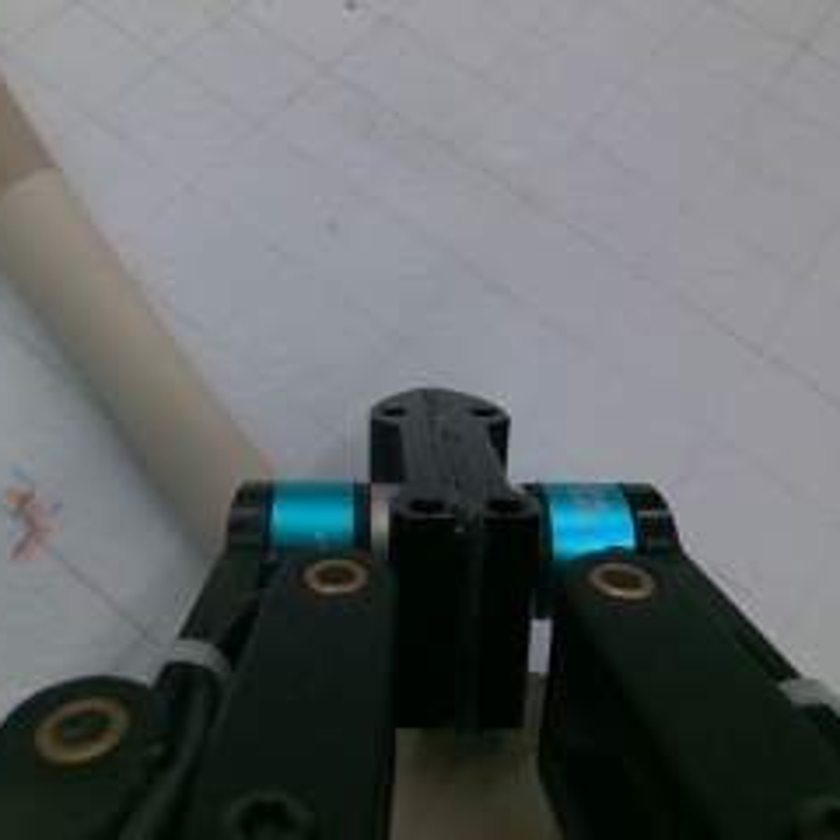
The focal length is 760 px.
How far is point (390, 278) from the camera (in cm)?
13.0
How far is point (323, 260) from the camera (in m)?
0.130
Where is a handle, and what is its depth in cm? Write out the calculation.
Position in the image: (89, 299)
Edges: (9, 274), (90, 213)
Size in pixels = sqrt((90 - 9)**2 + (274 - 213)**2) = 101 px
Real size ~ 1.6 cm
Distance = focal length * real size / size in pixels = 760 * 1.6 / 101 = 12.0 cm
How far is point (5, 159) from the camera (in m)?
0.124
